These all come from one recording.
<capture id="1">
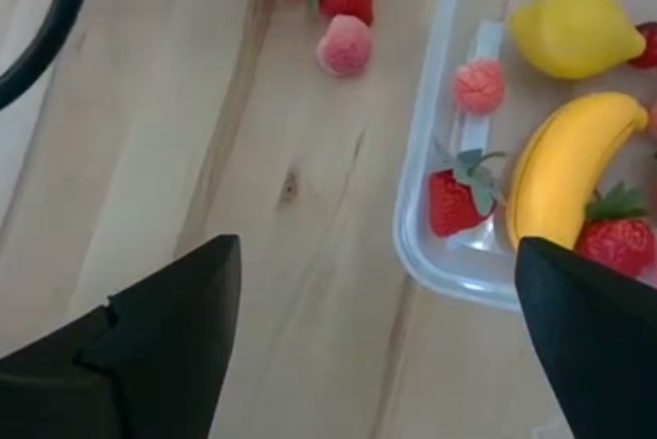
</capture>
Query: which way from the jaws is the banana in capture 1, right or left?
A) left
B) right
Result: B) right
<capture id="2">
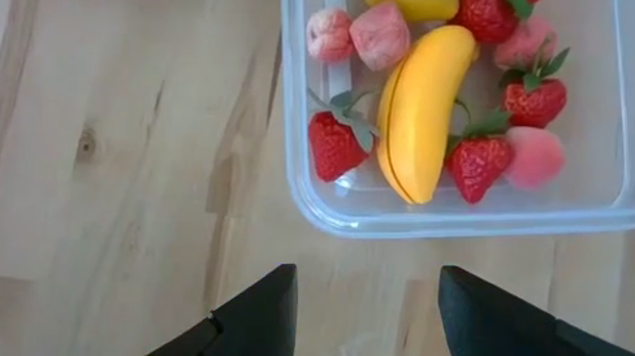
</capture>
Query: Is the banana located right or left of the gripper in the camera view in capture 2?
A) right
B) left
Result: A) right
